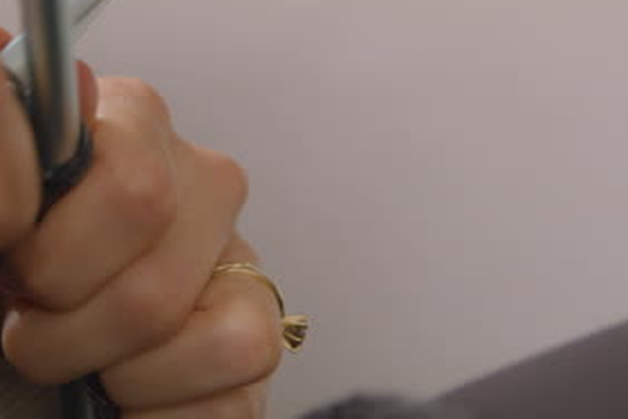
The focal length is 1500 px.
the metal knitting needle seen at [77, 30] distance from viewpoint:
25.9 cm
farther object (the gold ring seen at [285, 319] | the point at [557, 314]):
The point at [557, 314]
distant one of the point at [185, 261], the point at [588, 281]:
The point at [588, 281]
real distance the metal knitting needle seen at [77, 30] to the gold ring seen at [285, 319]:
8.6 cm
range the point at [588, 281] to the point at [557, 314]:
1.3 cm
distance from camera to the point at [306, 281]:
42.0 cm
